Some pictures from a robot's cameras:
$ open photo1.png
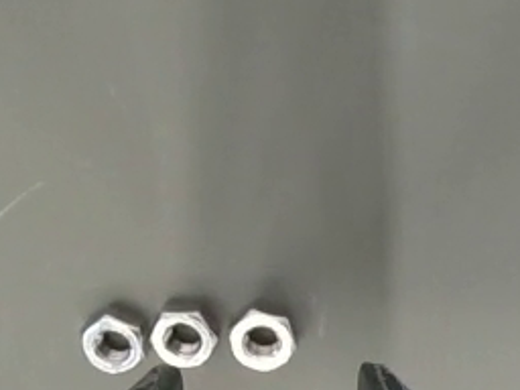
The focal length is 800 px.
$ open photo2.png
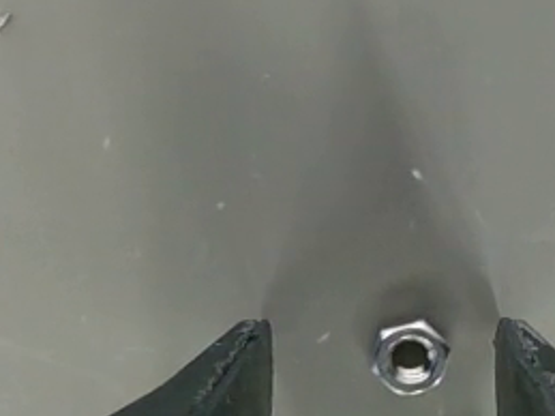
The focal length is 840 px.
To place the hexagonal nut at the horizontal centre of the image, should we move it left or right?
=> Left
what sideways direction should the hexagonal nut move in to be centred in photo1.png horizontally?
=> Right
